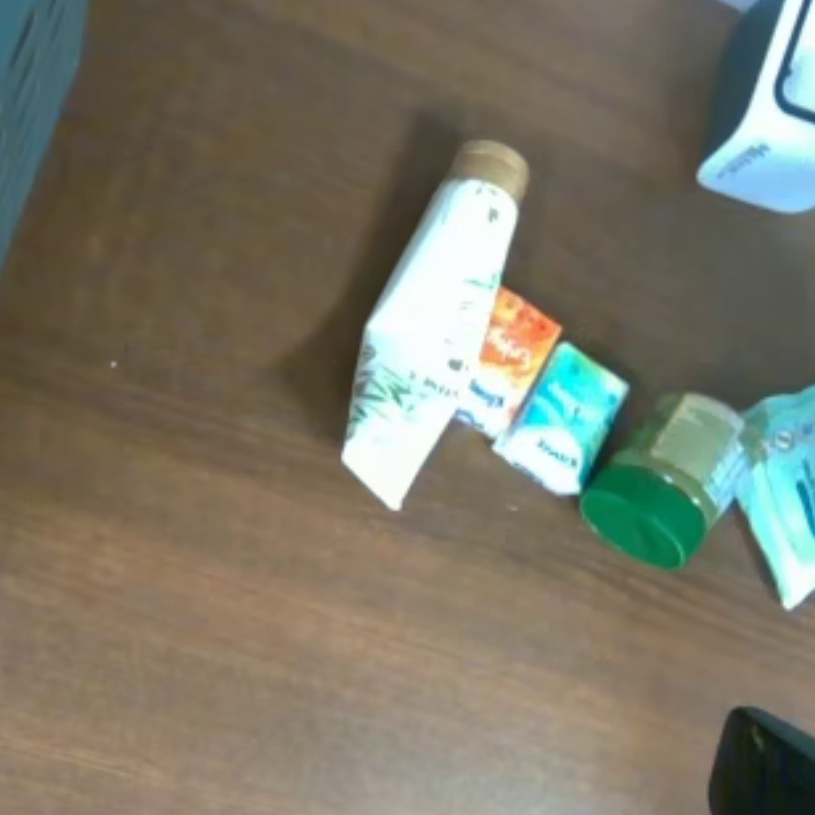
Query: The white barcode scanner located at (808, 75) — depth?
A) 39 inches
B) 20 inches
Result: B) 20 inches
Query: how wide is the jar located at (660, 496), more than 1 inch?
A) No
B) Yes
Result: B) Yes
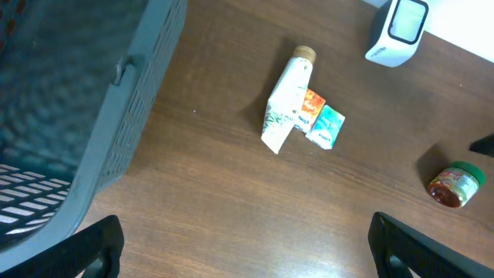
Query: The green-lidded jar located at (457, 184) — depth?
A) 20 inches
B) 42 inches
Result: A) 20 inches
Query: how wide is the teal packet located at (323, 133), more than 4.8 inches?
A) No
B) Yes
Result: A) No
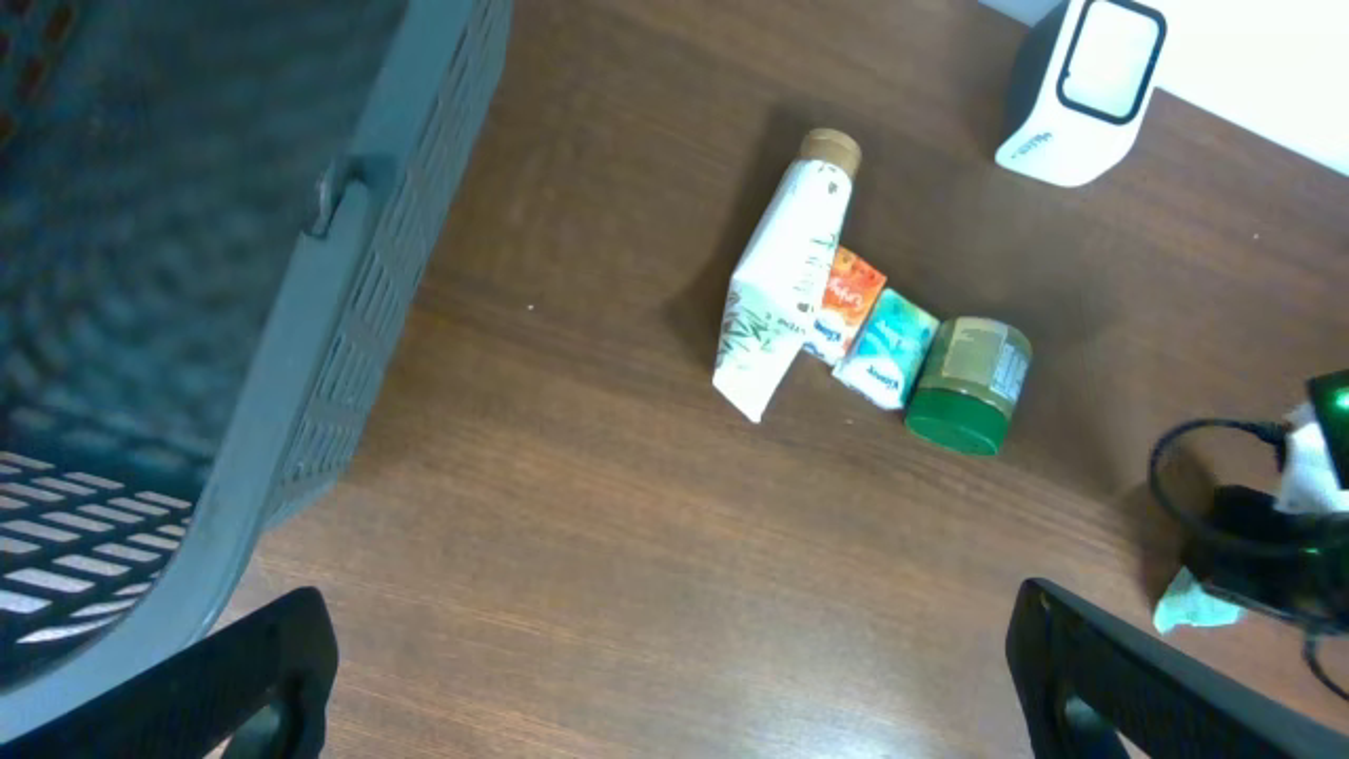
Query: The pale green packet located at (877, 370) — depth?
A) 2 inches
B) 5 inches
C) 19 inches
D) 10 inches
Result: C) 19 inches
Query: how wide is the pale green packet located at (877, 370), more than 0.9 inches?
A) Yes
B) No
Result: A) Yes
